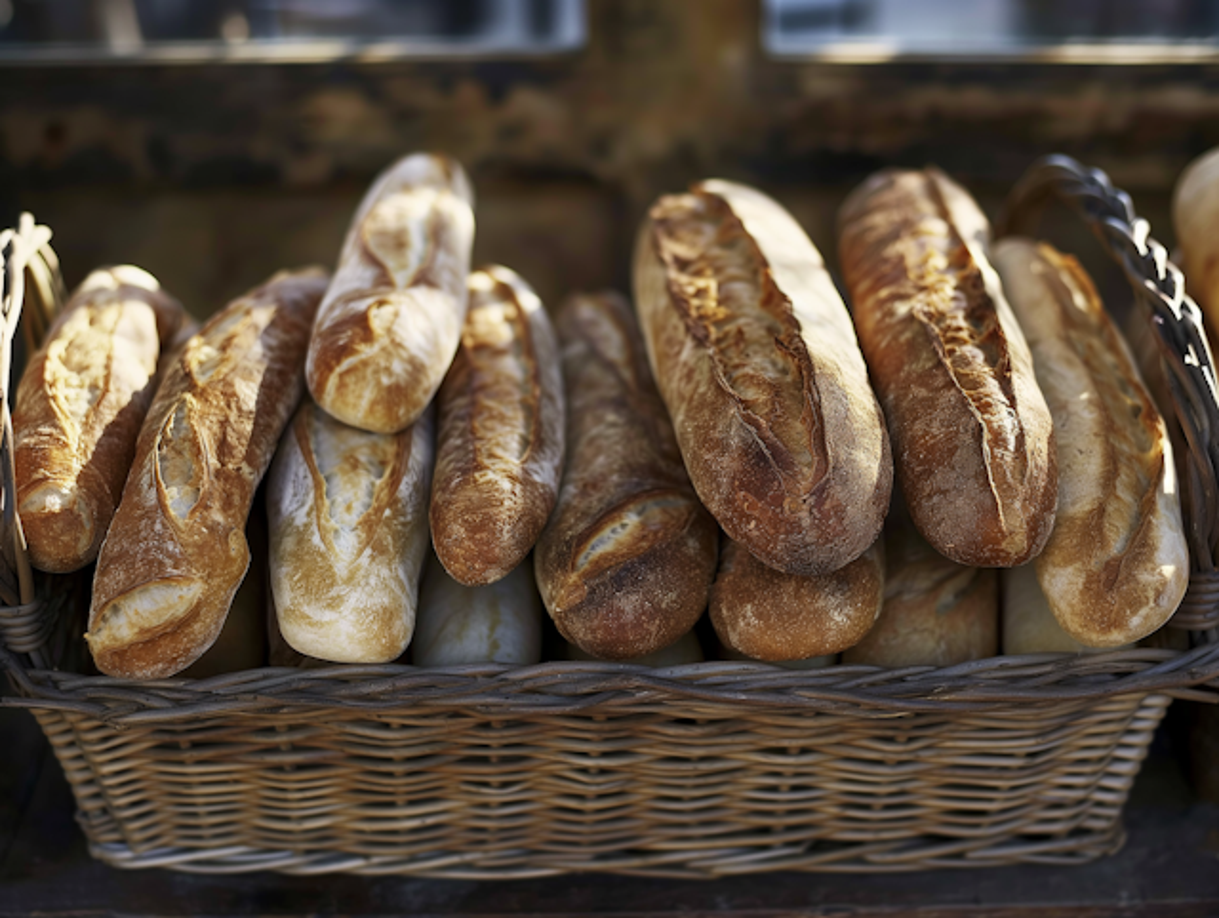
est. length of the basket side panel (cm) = 58.2
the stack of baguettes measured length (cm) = 61.8
